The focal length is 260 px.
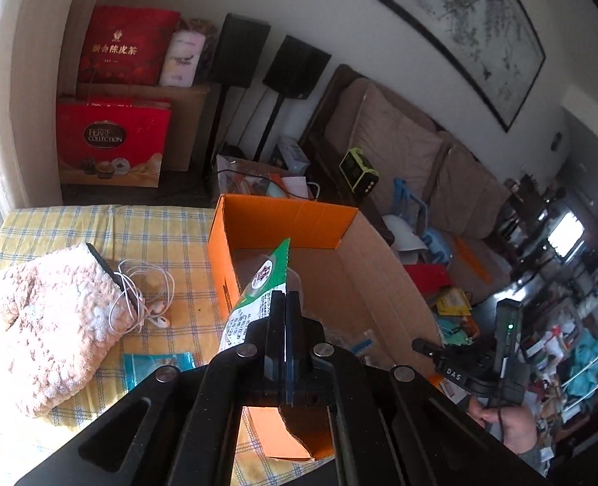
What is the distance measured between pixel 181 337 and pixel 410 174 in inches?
44.44

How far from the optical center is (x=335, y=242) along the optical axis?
468 mm

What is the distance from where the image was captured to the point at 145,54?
1.350ft

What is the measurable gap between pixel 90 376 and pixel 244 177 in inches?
27.66

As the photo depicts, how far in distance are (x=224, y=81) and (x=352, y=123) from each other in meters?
0.543

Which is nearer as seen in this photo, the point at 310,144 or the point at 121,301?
the point at 121,301

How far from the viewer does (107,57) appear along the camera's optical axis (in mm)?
360

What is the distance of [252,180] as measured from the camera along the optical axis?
2.604 feet

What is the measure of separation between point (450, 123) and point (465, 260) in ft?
2.820

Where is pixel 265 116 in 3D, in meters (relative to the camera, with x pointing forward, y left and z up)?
(1.005, 0.139, 0.540)

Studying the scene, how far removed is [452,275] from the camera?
1090 mm

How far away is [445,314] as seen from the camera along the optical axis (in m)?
0.695

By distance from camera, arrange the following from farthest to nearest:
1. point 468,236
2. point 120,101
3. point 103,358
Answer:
point 468,236, point 120,101, point 103,358

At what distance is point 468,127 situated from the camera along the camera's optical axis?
4.565 feet

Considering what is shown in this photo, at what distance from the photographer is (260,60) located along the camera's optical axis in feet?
2.754

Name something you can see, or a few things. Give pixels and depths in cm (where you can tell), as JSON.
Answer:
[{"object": "fluffy pink pouch", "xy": [44, 324]}, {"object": "teal packet", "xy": [156, 361]}, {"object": "checked tablecloth", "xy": [152, 231], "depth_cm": 32.9}, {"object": "orange cardboard box", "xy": [286, 218], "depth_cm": 37.8}]

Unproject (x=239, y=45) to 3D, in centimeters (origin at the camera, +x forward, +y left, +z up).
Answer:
(57.2, 16.2, 56.8)

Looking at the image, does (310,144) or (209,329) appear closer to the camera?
(209,329)
